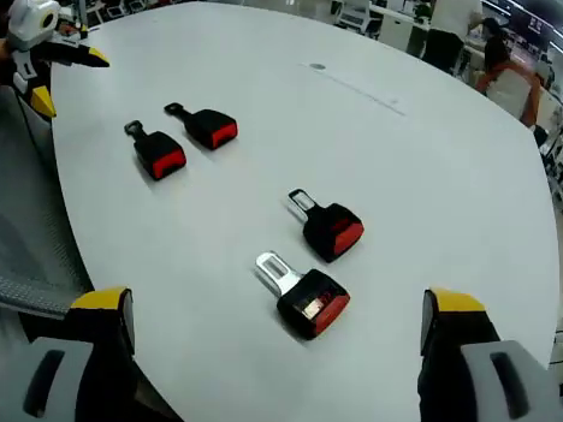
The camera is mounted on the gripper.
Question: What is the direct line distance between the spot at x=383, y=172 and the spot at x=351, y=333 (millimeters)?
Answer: approximately 253 mm

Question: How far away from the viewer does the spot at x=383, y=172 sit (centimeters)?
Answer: approximately 37.5 cm

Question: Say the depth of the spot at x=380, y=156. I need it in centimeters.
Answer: approximately 40.1 cm

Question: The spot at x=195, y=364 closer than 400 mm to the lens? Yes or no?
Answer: yes

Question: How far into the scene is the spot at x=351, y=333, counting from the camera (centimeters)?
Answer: approximately 21.7 cm

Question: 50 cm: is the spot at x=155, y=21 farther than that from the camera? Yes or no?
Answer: yes

